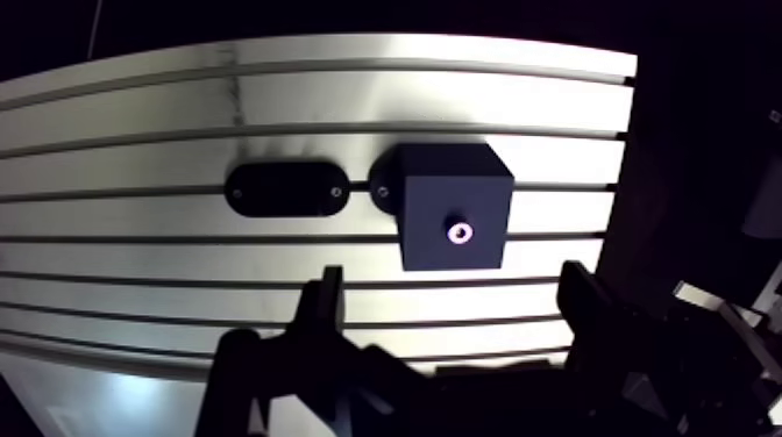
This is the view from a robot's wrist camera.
the dark block at (448, 193) est. width	7.5 centimeters
less depth (the dark block at (448, 193) vs the black holder at (285, 190))	the dark block
Euclidean distance the counter at (139, 106) to the black holder at (285, 190)	14.7 centimeters
